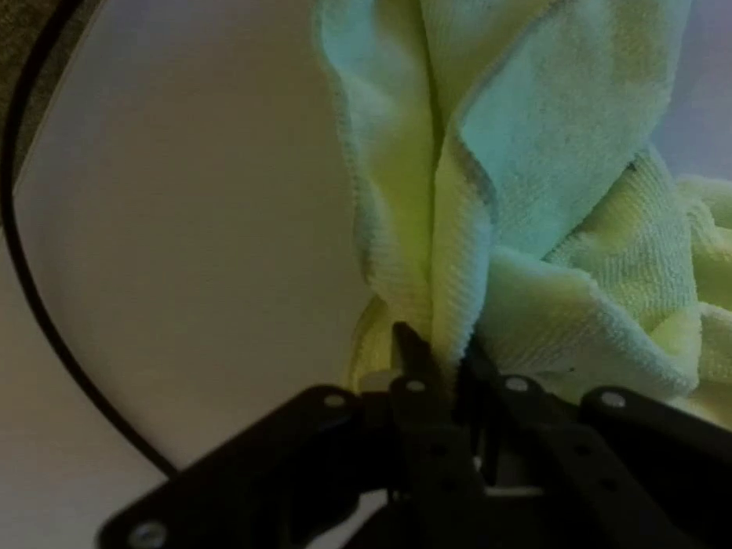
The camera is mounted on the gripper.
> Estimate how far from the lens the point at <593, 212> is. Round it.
0.20 m
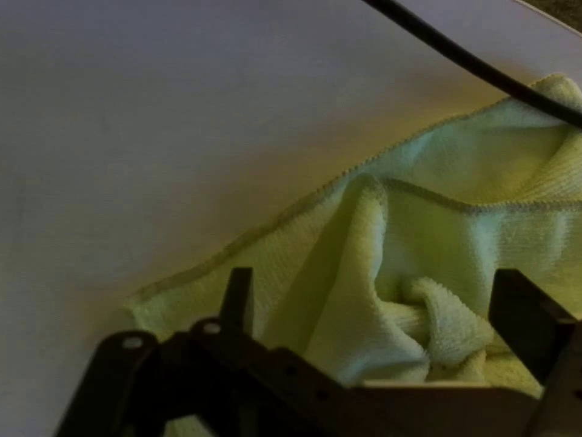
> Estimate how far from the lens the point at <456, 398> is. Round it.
0.09 m
